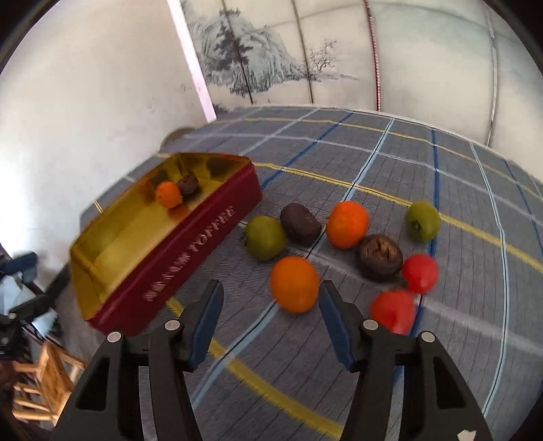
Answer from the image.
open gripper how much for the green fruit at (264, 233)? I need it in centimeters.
3.3 cm
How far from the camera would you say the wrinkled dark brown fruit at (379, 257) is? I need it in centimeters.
13.5 cm
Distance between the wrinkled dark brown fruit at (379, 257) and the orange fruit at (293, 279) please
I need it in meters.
0.065 m
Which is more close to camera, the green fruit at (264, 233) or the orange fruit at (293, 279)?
the orange fruit
